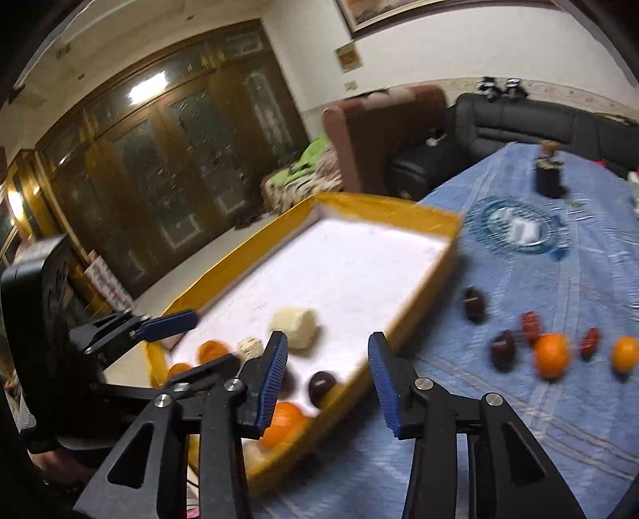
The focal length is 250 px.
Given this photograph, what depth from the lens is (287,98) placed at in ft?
8.421

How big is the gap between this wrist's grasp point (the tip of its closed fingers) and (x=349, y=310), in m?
0.098

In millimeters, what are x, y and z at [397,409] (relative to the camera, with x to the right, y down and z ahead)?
(24, 44, 70)

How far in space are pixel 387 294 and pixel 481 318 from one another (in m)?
0.091

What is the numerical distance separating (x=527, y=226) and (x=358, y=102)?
3.757ft

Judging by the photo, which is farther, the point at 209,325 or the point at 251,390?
the point at 209,325

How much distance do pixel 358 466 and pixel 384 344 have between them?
0.313 feet

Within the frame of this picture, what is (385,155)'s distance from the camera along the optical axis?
1.243m

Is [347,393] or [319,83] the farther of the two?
[319,83]

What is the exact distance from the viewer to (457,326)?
183 mm

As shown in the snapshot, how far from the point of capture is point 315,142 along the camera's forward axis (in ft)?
7.599

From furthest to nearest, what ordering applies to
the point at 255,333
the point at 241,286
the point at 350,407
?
the point at 241,286, the point at 255,333, the point at 350,407

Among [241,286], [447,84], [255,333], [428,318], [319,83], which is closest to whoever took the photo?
[428,318]

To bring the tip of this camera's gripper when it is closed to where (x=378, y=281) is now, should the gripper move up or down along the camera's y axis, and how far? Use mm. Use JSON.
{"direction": "up", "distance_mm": 30}

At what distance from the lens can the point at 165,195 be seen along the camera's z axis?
2287mm

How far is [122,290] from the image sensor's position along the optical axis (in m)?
2.166

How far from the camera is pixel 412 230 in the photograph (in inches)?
10.93

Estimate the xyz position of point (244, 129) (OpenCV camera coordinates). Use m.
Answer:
(-0.986, -1.760, 2.493)

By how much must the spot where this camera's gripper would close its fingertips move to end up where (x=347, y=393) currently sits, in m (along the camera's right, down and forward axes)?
(0.012, 0.035, 0.008)

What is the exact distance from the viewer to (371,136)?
1140 millimetres

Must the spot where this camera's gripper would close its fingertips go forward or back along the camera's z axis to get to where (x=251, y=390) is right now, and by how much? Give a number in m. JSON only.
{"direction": "back", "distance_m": 0.054}

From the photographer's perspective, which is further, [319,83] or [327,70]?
[319,83]

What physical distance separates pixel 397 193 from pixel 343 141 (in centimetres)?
42.9

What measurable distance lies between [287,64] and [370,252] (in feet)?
11.087

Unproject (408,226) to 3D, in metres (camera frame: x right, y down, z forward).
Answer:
(0.099, -0.058, 0.279)

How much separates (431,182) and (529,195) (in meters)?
0.914

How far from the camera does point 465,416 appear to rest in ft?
0.201
